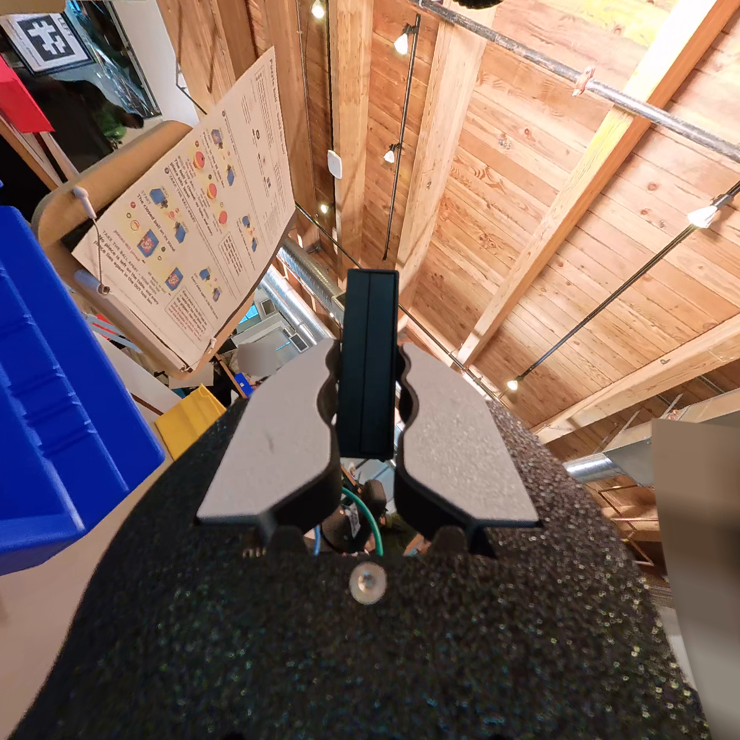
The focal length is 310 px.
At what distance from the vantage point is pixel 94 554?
25.1cm

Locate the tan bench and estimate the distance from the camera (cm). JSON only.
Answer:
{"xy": [36, 600], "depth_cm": 18.8}

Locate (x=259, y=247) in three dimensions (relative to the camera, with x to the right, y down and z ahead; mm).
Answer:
(-215, -238, 603)

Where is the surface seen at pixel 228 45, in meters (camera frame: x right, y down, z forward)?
(-1.851, -4.255, 4.068)

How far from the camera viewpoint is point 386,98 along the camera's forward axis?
10.029ft

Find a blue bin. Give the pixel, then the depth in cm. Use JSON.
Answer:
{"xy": [48, 420], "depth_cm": 19.4}

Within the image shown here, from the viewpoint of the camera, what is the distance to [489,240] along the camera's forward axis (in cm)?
300.1

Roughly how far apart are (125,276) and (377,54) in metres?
3.79

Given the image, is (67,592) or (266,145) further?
(266,145)

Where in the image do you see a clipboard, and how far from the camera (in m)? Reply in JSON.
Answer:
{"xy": [192, 240], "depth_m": 0.433}

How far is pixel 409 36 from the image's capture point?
2538 millimetres

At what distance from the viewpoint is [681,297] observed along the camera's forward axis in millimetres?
2084

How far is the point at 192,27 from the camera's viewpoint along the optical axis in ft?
15.88

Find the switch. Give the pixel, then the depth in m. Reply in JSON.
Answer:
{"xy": [370, 360], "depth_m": 0.128}

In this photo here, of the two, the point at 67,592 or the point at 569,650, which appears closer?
the point at 569,650

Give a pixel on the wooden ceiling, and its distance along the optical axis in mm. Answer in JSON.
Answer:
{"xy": [540, 180], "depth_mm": 2361}

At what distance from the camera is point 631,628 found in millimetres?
47

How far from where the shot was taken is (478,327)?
3.26 m

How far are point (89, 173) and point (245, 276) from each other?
0.957 feet

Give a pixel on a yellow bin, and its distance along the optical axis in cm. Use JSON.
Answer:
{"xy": [188, 416], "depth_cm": 57.3}

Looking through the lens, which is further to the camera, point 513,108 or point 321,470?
point 513,108

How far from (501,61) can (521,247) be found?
130.1 centimetres

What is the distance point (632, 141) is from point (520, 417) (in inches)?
120.58
